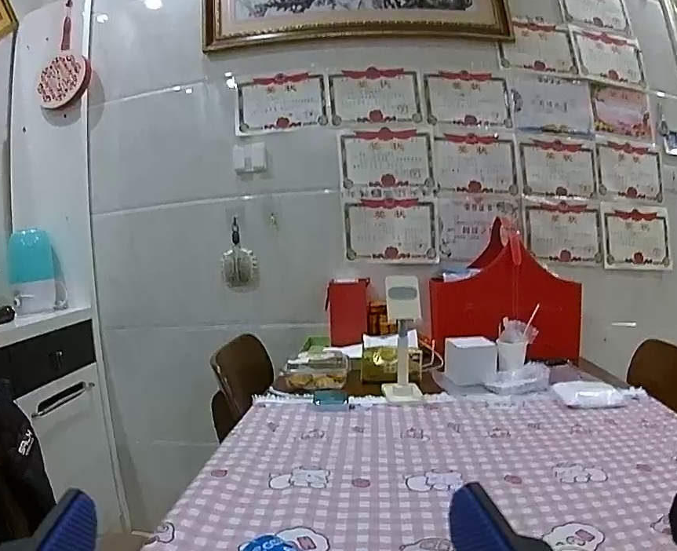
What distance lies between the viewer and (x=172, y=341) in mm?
1471

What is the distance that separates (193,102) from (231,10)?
344 mm

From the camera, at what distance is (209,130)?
4.689ft

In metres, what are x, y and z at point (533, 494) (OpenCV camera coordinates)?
(0.247, 0.253, 0.514)

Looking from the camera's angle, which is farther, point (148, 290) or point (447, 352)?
point (148, 290)

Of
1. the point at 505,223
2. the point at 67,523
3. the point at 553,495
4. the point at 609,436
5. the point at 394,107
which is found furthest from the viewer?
the point at 394,107

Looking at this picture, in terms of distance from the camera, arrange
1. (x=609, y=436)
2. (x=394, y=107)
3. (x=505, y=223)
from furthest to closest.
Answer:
(x=394, y=107) → (x=505, y=223) → (x=609, y=436)

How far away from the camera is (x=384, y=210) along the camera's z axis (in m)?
1.41

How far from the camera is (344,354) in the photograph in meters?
1.14

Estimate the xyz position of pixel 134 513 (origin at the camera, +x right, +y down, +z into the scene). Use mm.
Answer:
(-748, 870, 1517)

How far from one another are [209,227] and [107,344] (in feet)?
1.77

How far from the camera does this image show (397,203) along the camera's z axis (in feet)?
4.60

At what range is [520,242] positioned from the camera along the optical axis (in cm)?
117.0

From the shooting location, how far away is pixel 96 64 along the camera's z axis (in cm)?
143.9

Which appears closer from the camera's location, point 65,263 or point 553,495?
point 553,495

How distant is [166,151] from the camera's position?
1440 millimetres

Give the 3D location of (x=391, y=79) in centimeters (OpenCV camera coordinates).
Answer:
(17.3, -59.8, 138.5)

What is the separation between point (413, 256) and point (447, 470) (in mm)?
870

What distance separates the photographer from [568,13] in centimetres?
132.9

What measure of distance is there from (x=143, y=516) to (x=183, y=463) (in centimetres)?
31.3

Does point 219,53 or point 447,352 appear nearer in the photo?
point 447,352

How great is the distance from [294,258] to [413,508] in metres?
1.00

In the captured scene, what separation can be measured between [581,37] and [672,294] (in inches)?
34.78
